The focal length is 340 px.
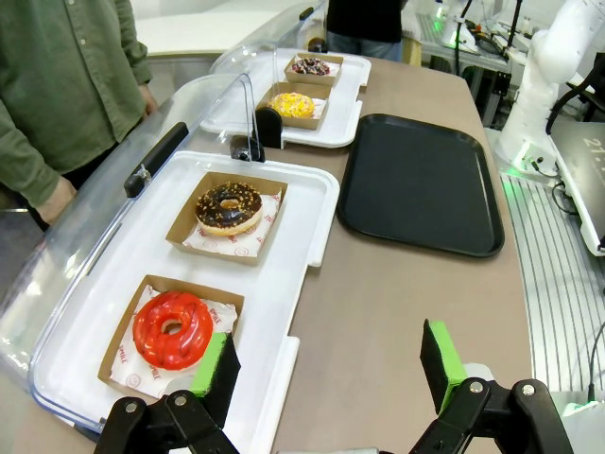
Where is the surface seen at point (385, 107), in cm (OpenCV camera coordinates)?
(18.8, -28.3, 72.8)

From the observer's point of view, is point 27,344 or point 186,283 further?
point 186,283

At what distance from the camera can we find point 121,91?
623mm

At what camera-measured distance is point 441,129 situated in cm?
66.4

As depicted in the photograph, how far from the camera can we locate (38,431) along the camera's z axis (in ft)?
0.87

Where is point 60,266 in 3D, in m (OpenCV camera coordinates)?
(-0.173, 0.025, 0.203)

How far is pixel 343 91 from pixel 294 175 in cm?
35.8

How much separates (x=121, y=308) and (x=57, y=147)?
40.5 centimetres

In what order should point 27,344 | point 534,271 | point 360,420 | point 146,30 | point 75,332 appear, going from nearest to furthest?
point 27,344 < point 360,420 < point 75,332 < point 534,271 < point 146,30

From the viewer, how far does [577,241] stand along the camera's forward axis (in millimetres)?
654

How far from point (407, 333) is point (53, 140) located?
69.6cm

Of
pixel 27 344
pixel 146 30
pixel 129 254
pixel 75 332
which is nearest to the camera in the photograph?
pixel 27 344

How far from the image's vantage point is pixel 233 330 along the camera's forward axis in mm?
356

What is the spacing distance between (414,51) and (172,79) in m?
1.17

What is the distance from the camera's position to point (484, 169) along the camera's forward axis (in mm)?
585

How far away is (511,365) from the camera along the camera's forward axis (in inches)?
13.46

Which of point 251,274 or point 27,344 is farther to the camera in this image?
point 251,274

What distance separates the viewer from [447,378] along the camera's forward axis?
0.10 meters

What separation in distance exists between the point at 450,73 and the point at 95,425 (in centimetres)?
204.3

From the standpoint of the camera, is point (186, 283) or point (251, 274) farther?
point (251, 274)

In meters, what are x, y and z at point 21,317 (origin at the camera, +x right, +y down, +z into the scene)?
(-0.199, 0.060, 0.179)

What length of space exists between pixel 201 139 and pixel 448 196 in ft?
1.51

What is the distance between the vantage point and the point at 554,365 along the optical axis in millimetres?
463
